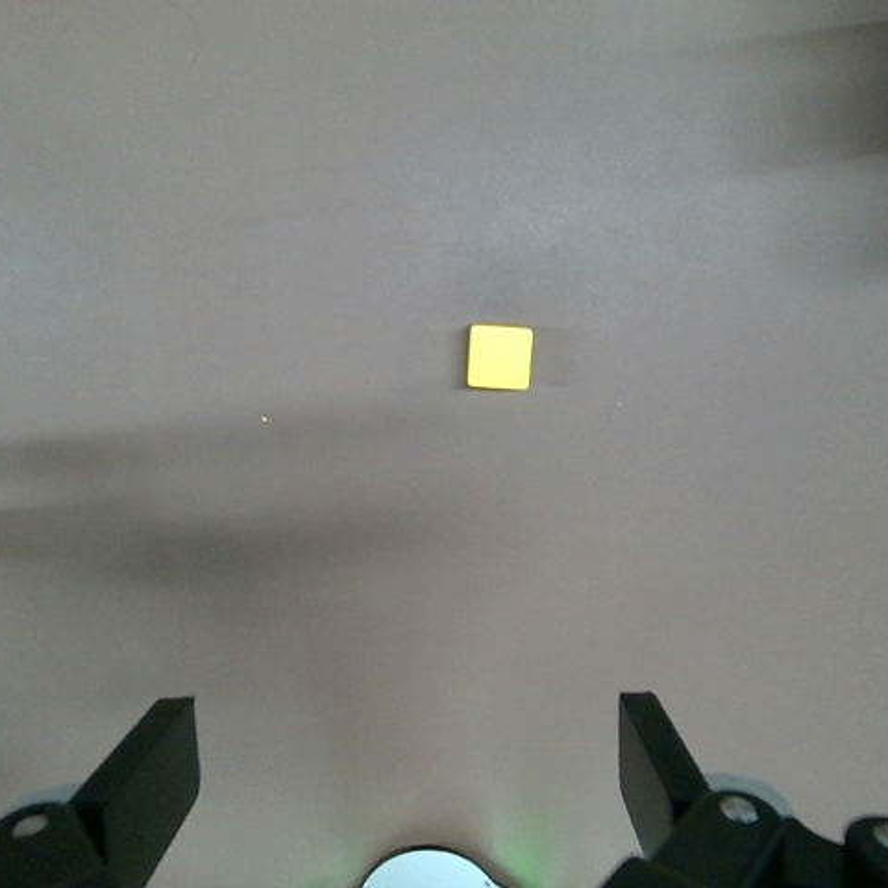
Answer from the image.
Q: Please work out how wide the yellow block is.
A. 50 millimetres
B. 24 millimetres
C. 103 millimetres
D. 212 millimetres
A: A
